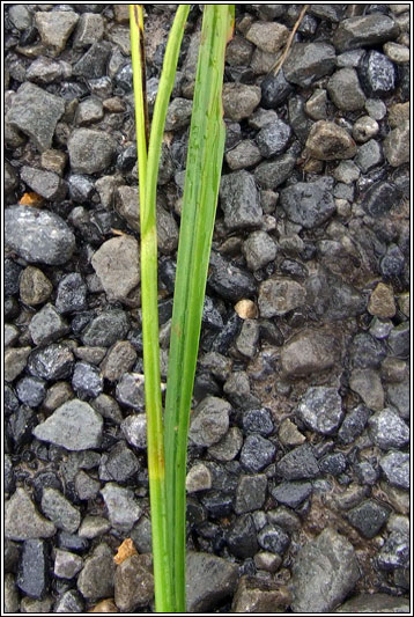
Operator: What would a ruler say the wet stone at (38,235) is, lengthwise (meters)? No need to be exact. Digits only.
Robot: 0.02
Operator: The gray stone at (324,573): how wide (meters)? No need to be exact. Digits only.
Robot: 0.02
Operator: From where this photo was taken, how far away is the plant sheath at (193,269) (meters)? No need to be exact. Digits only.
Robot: 0.27
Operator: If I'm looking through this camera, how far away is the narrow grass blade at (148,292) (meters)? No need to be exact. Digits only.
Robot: 0.26
